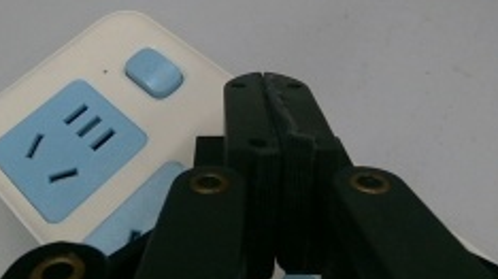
Question: Check whether the width of the small blue button at (x=152, y=71) is under 0.92 inches.
Answer: Yes

Question: How far is the small blue button at (x=152, y=71) from me, looking through this camera? In inches, please.
Answer: 5.5 inches

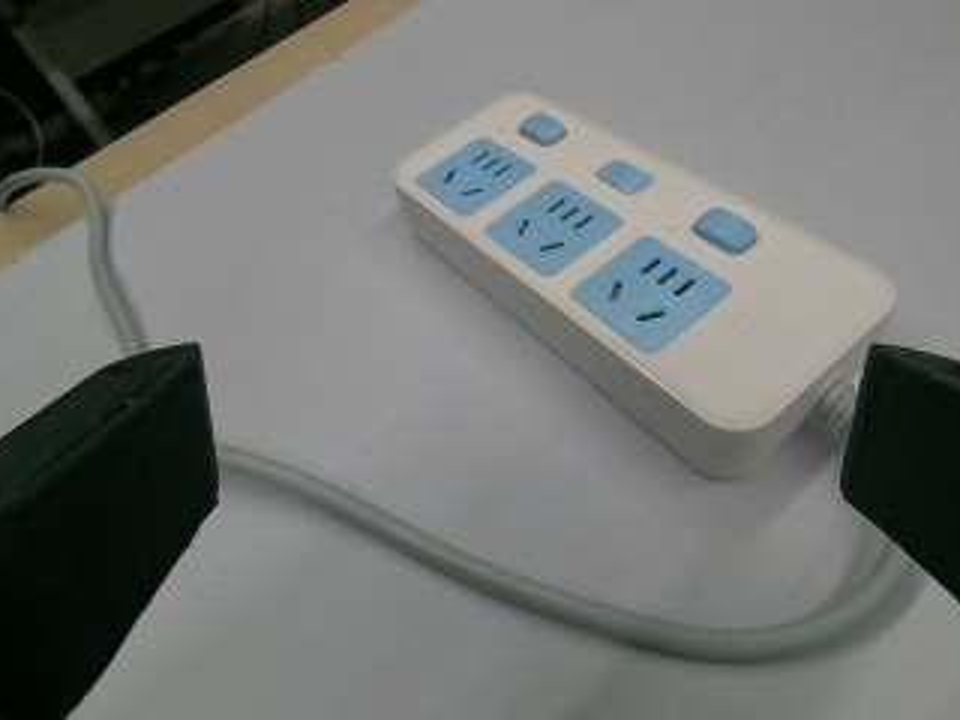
Question: Check whether the width of the white power strip at (x=712, y=313) is under 5.9 inches.
Answer: Yes

Question: How far is the small blue button at (x=619, y=172) from me, looking through this camera? In inches, please.
Answer: 8.8 inches

